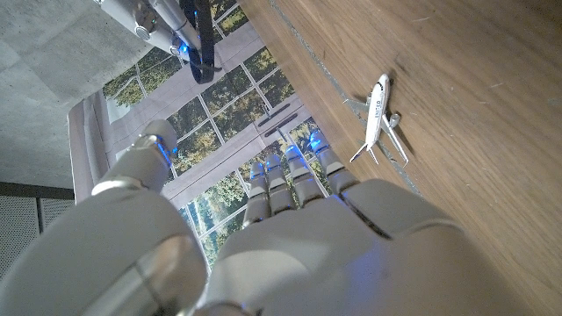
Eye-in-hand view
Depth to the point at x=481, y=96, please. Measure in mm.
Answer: 141 millimeters.
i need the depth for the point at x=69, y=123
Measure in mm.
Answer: 814 millimeters.
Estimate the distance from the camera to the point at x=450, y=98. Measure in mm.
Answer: 163 millimeters.
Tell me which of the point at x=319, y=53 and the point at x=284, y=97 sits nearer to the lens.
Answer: The point at x=319, y=53.
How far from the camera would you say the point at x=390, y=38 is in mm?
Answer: 189 millimeters.
